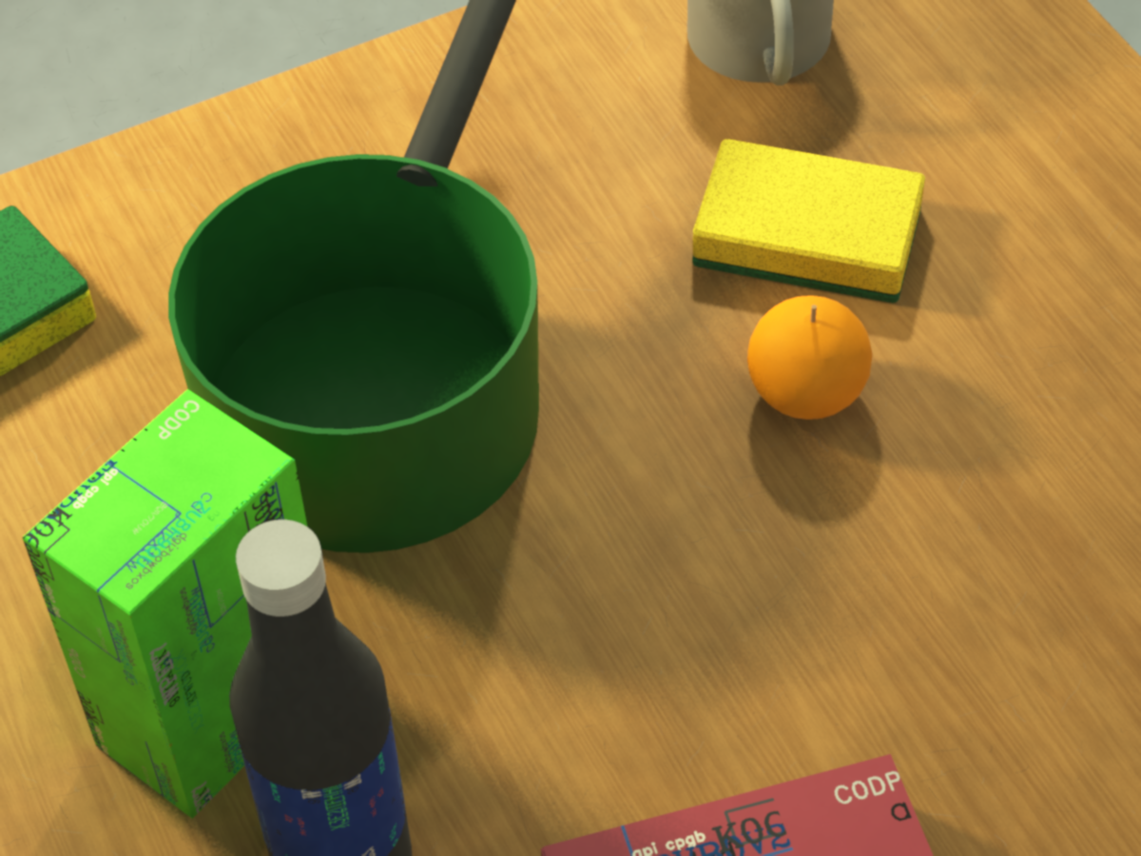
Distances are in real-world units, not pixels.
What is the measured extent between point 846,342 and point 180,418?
33.3 cm

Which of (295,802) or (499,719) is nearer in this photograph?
(295,802)

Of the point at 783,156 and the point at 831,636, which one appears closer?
the point at 831,636

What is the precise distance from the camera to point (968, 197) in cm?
126.2

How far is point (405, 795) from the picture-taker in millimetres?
1054

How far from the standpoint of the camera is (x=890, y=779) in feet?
3.346

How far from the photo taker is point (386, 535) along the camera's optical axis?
1123mm

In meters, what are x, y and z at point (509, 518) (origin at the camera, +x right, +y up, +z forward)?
(-0.029, -0.043, 1.143)

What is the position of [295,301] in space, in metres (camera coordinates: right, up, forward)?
(-0.139, 0.064, 1.220)

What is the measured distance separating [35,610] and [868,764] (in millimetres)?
390

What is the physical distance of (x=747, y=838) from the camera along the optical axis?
1005mm

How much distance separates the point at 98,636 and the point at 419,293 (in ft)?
1.057

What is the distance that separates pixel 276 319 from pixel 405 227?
84 millimetres

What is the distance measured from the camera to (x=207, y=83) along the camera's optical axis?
249.6cm

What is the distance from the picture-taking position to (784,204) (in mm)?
1226

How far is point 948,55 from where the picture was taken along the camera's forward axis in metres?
1.327

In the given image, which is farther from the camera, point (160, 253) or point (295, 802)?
point (160, 253)
